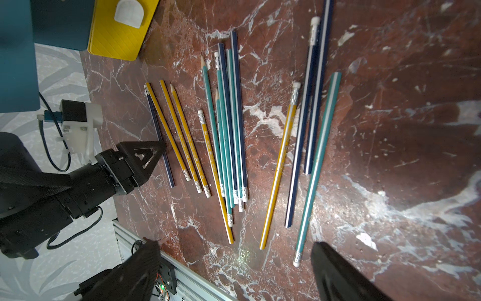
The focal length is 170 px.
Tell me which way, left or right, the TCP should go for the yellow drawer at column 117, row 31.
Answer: left
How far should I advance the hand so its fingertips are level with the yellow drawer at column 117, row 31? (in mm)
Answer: 249 millimeters
